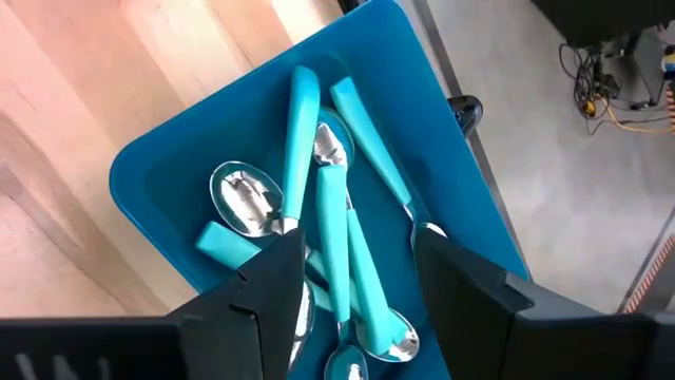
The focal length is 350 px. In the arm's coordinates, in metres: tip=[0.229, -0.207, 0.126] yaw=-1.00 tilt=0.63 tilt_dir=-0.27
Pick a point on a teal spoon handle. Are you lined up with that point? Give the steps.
Teal spoon handle: at (306, 93)
Spot straight below the gripper: (263, 225)
Gap right in the image ≈ 0.024 m
Gap up in the image ≈ 0.084 m
Image right, in the arm's axes = (cos(yaw), sin(yaw)) = (cos(-1.00), sin(-1.00)) = (0.540, -0.841)
Image up, in the arm's axes = (-sin(yaw), cos(yaw)) = (0.841, 0.540)
Move = gap right × image right + gap up × image up = 0.024 × (0.540, -0.841) + 0.084 × (0.841, 0.540) = (0.084, 0.025) m
Target = tip + move = (0.229, -0.207) + (0.084, 0.025) = (0.313, -0.182) m
Length of the move = √(0.084² + 0.025²) = 0.088 m
Lined up (within 0.02 m)? 0.088 ≥ 0.02, so no
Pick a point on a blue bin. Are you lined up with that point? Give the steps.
Blue bin: at (230, 128)
Spot straight below the gripper: (263, 225)
Gap right in the image ≈ -0.018 m
Gap up in the image ≈ 0.060 m
Image right, in the arm's axes = (cos(yaw), sin(yaw)) = (cos(-1.00), sin(-1.00)) = (0.540, -0.841)
Image up, in the arm's axes = (-sin(yaw), cos(yaw)) = (0.841, 0.540)
Move = gap right × image right + gap up × image up = -0.018 × (0.540, -0.841) + 0.060 × (0.841, 0.540) = (0.041, 0.048) m
Target = tip + move = (0.229, -0.207) + (0.041, 0.048) = (0.270, -0.159) m
Length of the move = √(0.041² + 0.048²) = 0.063 m
Lined up (within 0.02 m)? 0.063 ≥ 0.02, so no
